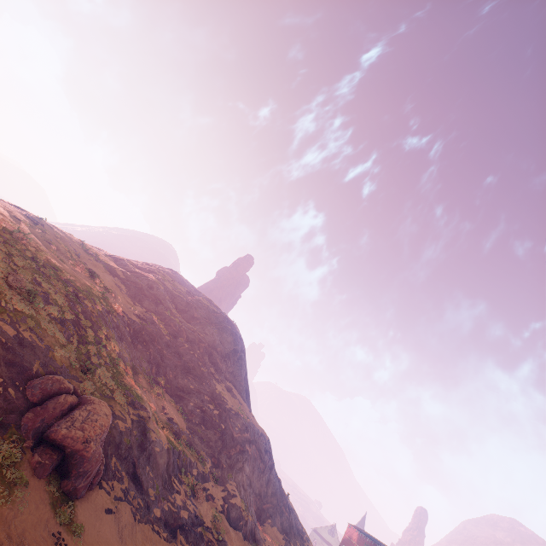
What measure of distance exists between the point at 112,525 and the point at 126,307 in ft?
73.6

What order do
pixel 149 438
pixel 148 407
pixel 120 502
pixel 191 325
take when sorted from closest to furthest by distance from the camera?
1. pixel 120 502
2. pixel 149 438
3. pixel 148 407
4. pixel 191 325

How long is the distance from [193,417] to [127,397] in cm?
1133

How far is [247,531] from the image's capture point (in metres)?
24.6

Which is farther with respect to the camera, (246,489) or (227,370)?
(227,370)

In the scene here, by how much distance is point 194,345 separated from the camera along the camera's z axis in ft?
133

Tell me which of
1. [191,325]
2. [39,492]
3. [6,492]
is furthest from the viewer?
[191,325]

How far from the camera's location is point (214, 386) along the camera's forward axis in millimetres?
37031

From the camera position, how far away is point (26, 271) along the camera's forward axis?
712 inches

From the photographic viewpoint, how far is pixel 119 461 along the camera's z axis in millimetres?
15883

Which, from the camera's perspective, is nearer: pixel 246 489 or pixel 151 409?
pixel 151 409

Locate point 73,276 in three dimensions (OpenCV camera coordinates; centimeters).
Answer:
(-1732, 33, 2373)

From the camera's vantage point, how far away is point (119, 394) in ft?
62.6

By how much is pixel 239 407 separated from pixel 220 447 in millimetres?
8782

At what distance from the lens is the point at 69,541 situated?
10672 millimetres

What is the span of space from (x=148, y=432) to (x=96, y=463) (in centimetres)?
678

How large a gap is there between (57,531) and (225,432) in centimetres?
2204

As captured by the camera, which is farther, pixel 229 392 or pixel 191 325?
pixel 191 325

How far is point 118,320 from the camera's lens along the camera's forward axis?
27344 mm

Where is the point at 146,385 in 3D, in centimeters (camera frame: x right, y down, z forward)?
(-1220, 1081, 2630)

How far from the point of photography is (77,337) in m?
19.1

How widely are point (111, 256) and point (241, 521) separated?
130 feet

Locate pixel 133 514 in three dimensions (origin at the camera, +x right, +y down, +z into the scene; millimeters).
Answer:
(-7600, 13132, 14875)
